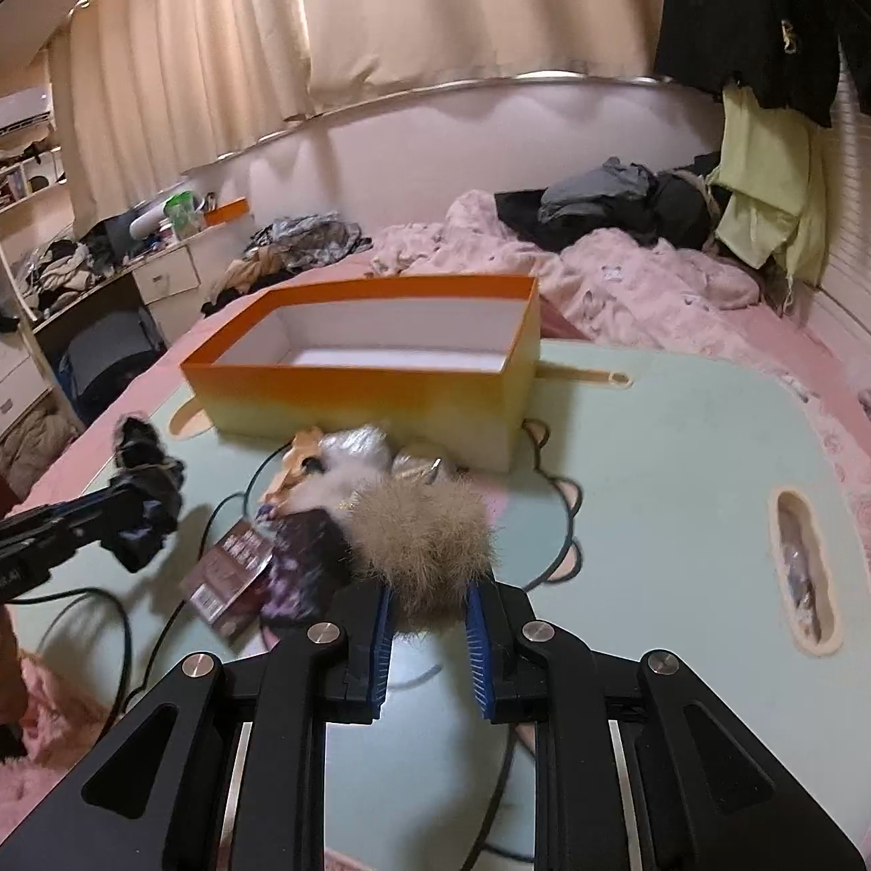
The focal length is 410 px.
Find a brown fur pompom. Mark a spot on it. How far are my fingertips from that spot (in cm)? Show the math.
Where the fingertips would meet: at (428, 563), depth ≈ 12.9 cm
Brown fur pompom: at (421, 537), depth ≈ 10.5 cm
Forward = object depth − fingertip depth = 10.5 − 12.9 = -2.4 cm
Right of the fingertips ≈ -0.2 cm
Down from the fingertips ≈ -1.4 cm
Total distance = √(forward² + right² + down²) = √((-2.4)² + (-0.2)² + (-1.4)²) = 2.8 cm
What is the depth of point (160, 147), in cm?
114.8
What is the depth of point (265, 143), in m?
1.212
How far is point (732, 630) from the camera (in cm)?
13.0
